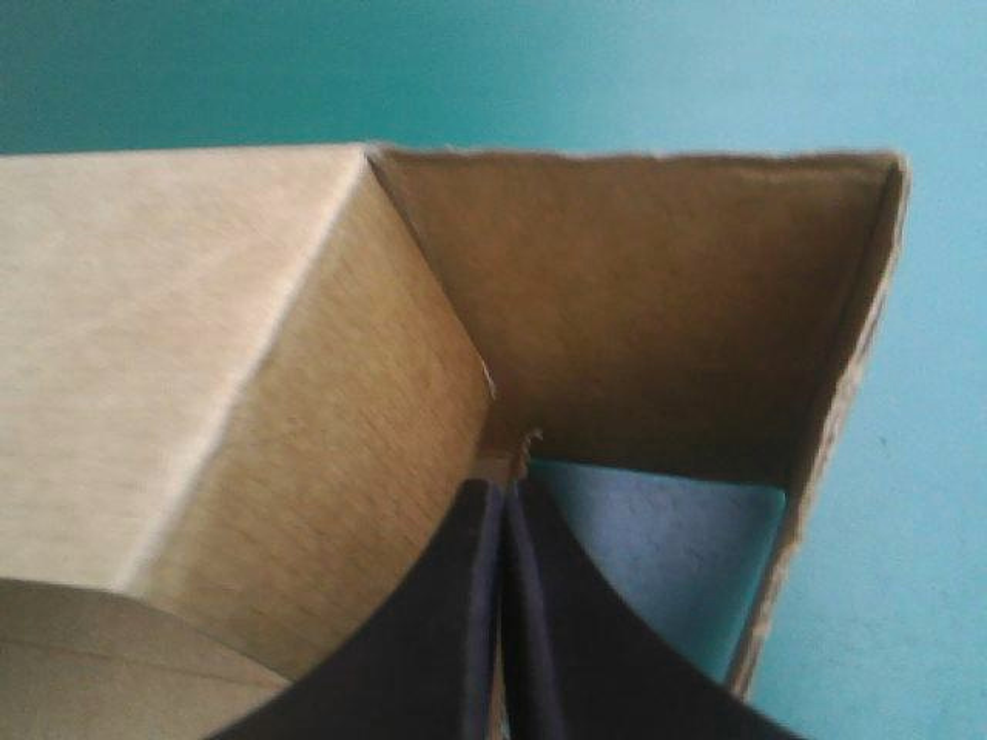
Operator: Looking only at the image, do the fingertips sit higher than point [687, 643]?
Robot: Yep.
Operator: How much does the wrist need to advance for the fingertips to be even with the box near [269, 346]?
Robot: 2.1 cm in the pointing direction.
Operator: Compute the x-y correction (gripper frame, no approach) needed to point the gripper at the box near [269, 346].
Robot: It's 4.0 cm to the left and 2.4 cm up.
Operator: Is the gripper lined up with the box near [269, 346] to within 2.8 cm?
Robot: Nope.
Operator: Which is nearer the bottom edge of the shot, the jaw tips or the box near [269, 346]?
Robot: The jaw tips are nearer the bottom of the shot than the box near [269, 346].
